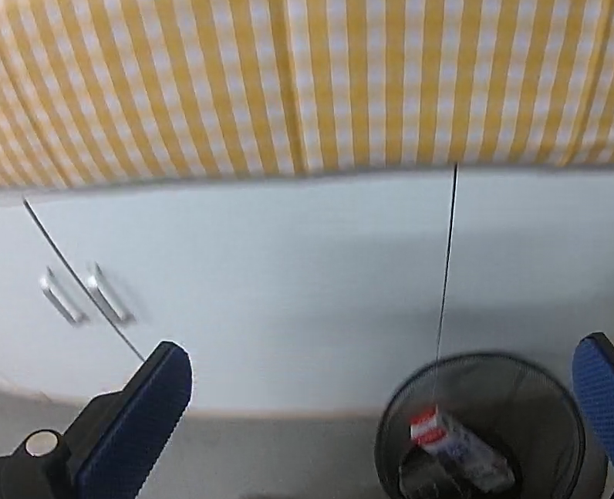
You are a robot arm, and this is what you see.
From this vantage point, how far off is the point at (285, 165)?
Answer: 333 millimetres
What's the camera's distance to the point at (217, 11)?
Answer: 242 millimetres
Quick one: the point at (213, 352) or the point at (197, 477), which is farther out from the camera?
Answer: the point at (197, 477)
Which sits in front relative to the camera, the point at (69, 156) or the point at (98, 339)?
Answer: the point at (69, 156)
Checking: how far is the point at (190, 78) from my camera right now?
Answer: 277 millimetres
